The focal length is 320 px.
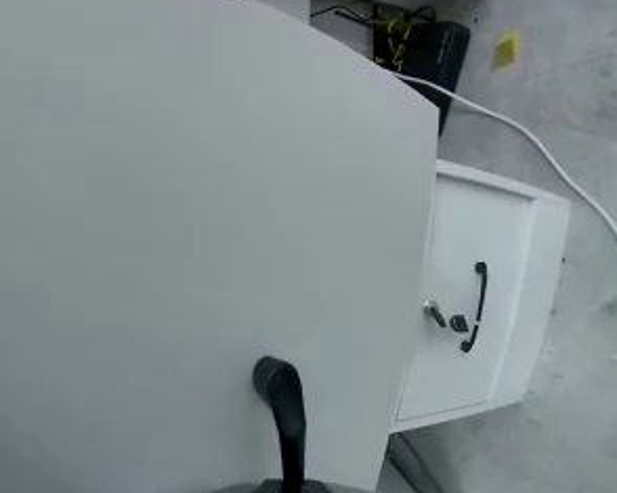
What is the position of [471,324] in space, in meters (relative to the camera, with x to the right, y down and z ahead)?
(0.209, 0.091, 0.372)

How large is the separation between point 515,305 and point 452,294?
0.408 feet

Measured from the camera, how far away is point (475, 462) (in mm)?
505

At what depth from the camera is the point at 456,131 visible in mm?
626

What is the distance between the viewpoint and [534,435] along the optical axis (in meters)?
0.399

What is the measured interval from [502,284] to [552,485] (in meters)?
0.351

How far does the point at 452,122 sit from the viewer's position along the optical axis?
637 mm

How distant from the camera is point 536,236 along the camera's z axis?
386 mm

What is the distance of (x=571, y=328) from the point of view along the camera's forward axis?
1.240 feet

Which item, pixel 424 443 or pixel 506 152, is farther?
pixel 424 443

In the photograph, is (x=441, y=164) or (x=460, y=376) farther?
(x=460, y=376)

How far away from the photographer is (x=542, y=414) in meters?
0.395

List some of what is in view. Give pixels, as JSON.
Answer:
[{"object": "dark handle", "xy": [278, 418]}]

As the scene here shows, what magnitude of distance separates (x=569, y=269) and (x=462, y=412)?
263 mm

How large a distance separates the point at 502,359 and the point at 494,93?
46.5cm

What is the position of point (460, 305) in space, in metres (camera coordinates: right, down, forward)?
(0.187, 0.065, 0.364)

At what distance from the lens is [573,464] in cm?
31.9

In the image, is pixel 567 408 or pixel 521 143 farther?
pixel 521 143
